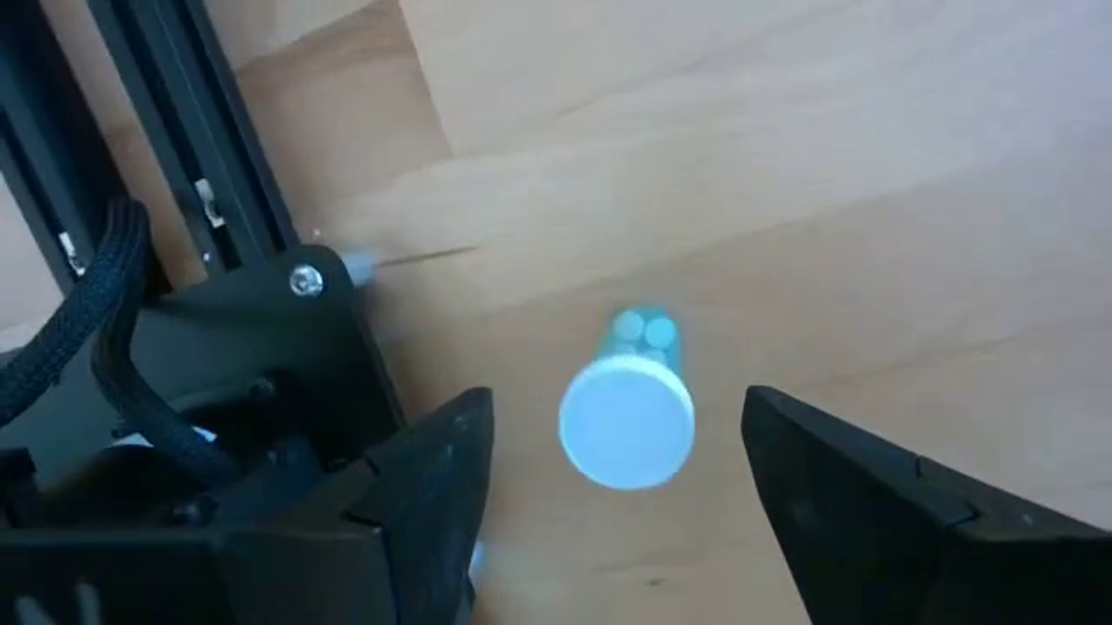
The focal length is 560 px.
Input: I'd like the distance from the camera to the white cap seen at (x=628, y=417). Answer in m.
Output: From the lens, the white cap seen at (x=628, y=417) is about 0.11 meters away.
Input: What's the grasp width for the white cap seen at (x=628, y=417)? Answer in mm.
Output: Measured across, the white cap seen at (x=628, y=417) comes to 26 millimeters.
